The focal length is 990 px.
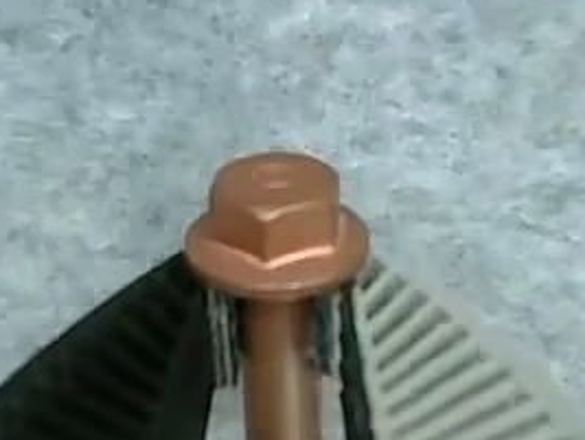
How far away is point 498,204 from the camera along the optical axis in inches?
5.64

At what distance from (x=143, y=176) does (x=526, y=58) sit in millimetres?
56

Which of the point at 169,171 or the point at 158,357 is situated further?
the point at 169,171

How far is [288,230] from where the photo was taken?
0.370 ft

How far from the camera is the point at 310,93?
0.442 ft

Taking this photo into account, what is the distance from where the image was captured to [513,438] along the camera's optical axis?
0.093 m

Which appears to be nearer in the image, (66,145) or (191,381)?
(191,381)

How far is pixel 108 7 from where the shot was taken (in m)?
0.129

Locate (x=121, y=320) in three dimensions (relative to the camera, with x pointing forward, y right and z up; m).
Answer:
(0.112, -0.019, -0.011)

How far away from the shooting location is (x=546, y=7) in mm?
127

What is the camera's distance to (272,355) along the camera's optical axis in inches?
4.78

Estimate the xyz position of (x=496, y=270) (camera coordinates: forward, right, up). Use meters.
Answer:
(0.150, 0.031, -0.007)

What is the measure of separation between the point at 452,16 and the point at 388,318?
0.137 feet

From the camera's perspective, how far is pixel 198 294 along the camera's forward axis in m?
0.118

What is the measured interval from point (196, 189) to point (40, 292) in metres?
0.031

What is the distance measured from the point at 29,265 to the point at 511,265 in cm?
7.3

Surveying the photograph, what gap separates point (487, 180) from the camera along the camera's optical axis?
14.1 cm

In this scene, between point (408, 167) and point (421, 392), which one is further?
point (408, 167)

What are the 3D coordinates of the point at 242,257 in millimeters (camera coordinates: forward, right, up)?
(115, -6, -4)

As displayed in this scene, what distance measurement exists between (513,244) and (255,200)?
0.166 feet
